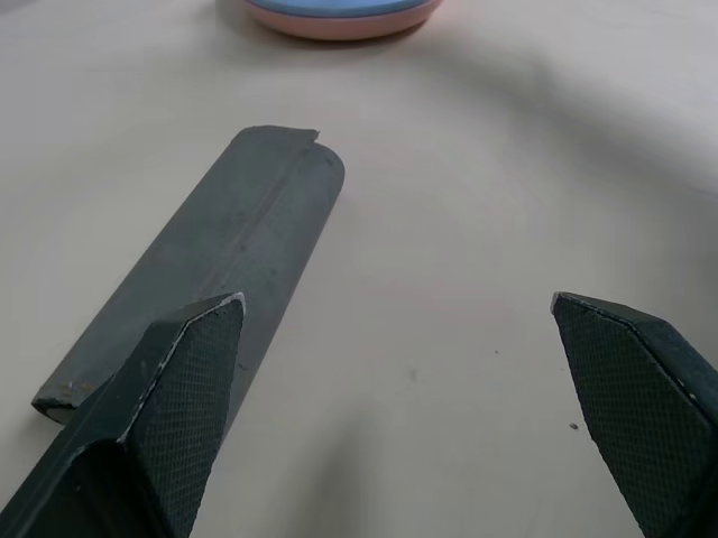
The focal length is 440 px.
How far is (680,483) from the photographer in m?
0.061

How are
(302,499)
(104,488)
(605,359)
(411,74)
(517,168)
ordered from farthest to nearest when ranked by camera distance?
(411,74), (517,168), (302,499), (605,359), (104,488)

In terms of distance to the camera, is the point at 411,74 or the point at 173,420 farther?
the point at 411,74

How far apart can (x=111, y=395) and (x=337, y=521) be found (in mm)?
99

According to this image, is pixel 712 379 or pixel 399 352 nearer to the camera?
pixel 712 379

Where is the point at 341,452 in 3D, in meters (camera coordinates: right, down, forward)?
(-0.006, 0.062, 0.149)

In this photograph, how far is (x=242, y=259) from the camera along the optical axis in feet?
0.549

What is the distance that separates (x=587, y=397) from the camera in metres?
0.086

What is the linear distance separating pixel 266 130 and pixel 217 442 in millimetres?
173

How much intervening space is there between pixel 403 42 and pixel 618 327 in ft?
1.107

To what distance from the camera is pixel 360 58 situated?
33.4 cm

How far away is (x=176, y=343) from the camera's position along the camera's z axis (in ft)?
0.228

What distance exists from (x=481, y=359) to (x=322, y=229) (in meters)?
0.099

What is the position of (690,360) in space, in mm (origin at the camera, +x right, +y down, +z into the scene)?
(50, 14, 65)

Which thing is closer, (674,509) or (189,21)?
(674,509)

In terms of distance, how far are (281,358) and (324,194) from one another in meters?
0.078

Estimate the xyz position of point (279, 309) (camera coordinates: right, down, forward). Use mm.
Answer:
(-31, 16, 176)

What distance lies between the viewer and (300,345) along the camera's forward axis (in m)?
0.177

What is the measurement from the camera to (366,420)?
15.7cm

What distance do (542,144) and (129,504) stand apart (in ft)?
0.895

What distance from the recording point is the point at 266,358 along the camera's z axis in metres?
0.174

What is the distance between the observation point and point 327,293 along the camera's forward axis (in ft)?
0.639

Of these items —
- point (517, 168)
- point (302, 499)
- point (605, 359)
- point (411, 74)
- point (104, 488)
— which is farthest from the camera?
point (411, 74)
